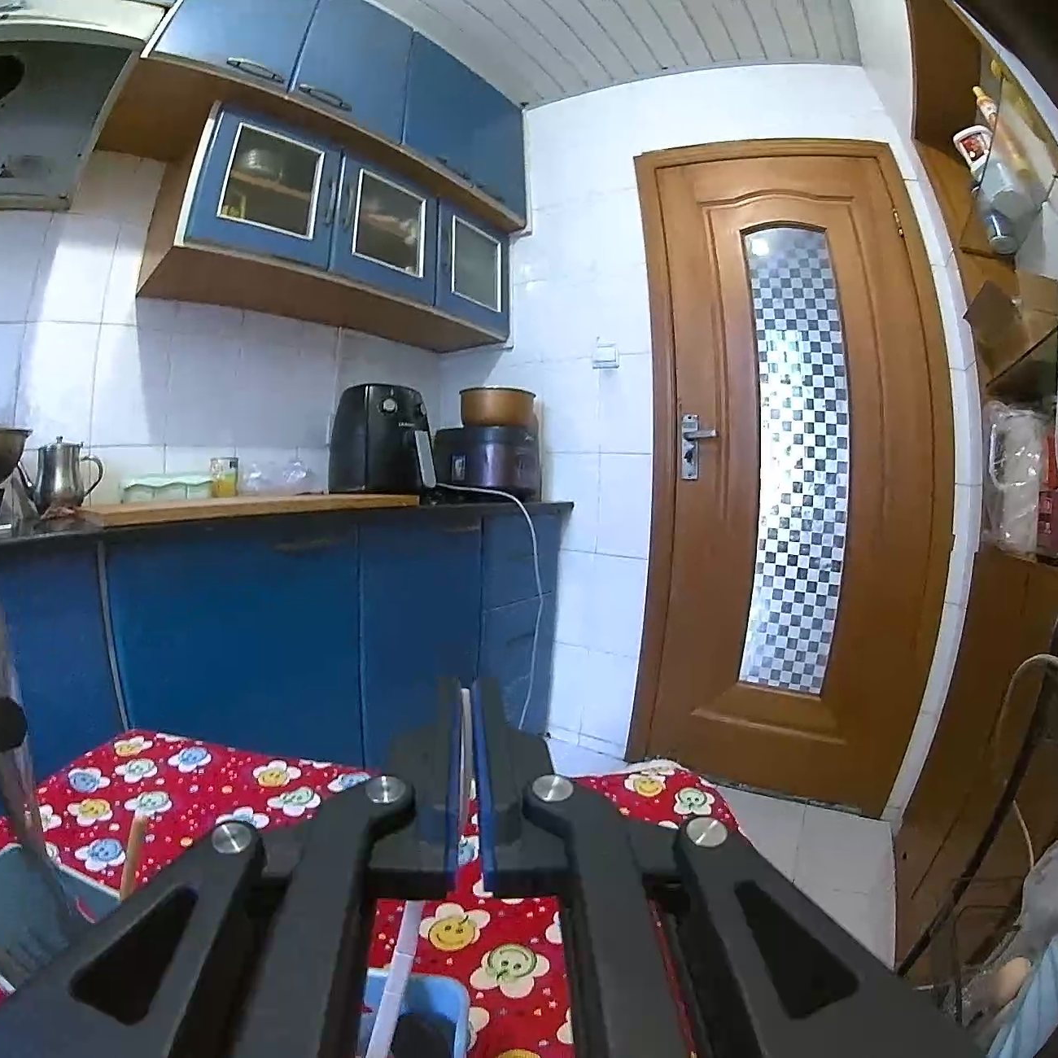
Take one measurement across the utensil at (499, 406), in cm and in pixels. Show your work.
Actual size ≈ 21.0 cm
Edge pixels: (461, 404), (533, 409)
Size in the image = √((533 - 461)² + (409 - 404)²) = 72 px
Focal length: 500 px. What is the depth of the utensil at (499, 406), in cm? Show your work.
Depth = focal length × actual size / size in the image = 500 × 21.0 / 72 = 145.8 cm
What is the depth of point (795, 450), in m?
1.052
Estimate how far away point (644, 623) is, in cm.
136.0
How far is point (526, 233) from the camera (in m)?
1.431
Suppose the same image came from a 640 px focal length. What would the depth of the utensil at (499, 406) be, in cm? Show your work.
Depth = focal length × actual size / size in the image = 640 × 21.0 / 72 = 186.7 cm
